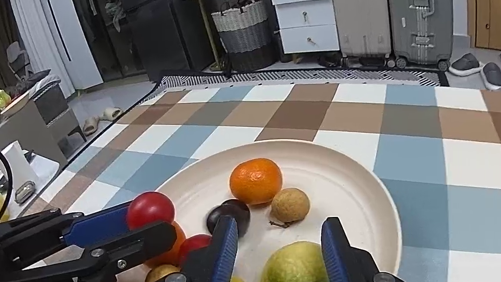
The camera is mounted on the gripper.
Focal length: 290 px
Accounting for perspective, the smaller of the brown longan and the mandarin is the brown longan.
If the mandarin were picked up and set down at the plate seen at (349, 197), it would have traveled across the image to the right.
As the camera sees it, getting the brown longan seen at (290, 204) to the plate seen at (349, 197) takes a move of 5 centimeters right, 0 centimeters up and 1 centimeter forward.
